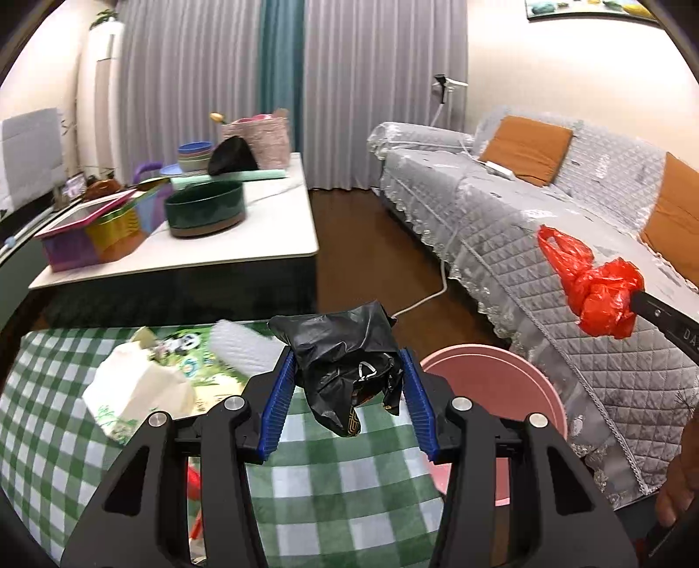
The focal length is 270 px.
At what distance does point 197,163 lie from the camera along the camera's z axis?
66.6 cm

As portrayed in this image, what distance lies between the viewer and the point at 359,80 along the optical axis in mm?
1631

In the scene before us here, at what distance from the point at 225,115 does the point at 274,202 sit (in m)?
1.747

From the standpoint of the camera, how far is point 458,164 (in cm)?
111.9

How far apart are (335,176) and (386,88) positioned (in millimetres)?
865

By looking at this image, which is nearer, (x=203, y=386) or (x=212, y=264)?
(x=203, y=386)

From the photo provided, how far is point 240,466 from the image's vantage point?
5.1 cm

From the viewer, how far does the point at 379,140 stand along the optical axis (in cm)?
150.8

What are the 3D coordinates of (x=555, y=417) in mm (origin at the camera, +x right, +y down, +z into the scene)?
(291, 189, 263)

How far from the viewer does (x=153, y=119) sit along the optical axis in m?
1.385

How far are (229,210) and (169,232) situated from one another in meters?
0.126

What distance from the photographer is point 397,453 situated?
0.212 m

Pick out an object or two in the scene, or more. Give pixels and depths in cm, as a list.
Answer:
- tissue pack [139,393]: 16.3 cm
- checked tablecloth [340,484]: 18.6 cm

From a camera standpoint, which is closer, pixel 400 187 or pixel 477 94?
pixel 400 187

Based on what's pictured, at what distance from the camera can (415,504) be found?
0.168 m

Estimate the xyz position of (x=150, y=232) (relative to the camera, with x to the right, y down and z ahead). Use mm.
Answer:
(-349, -92, 371)

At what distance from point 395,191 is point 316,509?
1442 mm
